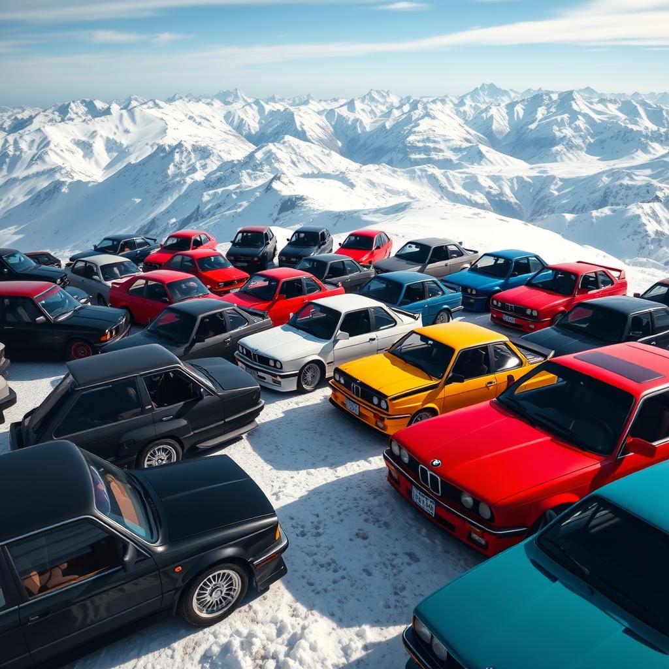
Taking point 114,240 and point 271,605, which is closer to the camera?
point 271,605

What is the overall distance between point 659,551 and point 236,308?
8.54 m

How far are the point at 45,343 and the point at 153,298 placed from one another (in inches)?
107

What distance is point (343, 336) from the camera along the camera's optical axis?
9.98 metres

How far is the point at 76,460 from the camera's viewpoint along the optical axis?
4.85 meters

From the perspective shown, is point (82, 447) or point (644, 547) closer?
point (644, 547)

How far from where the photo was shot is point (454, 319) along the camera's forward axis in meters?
14.7

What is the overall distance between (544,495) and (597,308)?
6.49m

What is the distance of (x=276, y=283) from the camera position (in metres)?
12.7

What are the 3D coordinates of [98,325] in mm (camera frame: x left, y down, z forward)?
(4874, -183, 10984)

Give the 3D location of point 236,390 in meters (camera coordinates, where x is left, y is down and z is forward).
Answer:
(1.43, 0.82, 7.77)

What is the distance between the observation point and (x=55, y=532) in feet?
13.7

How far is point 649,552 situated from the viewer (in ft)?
13.4

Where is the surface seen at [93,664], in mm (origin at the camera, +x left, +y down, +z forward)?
(2108, 2892, 4648)

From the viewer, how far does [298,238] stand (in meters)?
20.4

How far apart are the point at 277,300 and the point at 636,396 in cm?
815

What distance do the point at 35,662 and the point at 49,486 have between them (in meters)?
1.33

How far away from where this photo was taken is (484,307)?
15117mm

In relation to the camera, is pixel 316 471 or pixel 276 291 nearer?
pixel 316 471

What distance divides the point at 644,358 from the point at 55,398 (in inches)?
301

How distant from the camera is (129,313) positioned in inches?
509

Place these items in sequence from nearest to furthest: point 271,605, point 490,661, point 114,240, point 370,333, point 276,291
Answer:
point 490,661 < point 271,605 < point 370,333 < point 276,291 < point 114,240

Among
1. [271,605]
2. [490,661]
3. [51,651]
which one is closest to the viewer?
[490,661]
